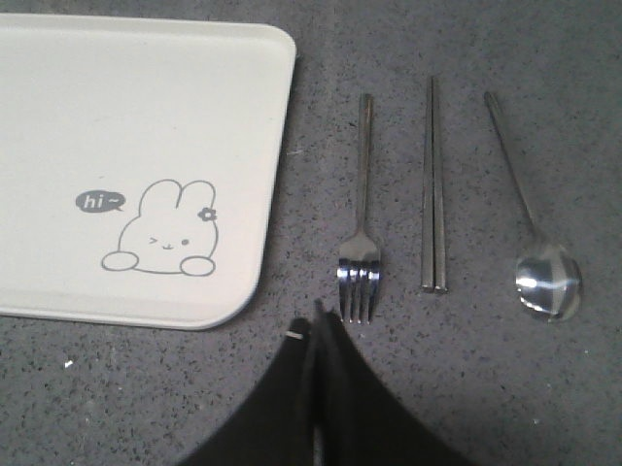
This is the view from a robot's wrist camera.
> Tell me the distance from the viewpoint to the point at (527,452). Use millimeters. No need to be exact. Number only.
228
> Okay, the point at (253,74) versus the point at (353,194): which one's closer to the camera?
point at (353,194)
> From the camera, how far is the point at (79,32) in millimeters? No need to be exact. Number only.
410
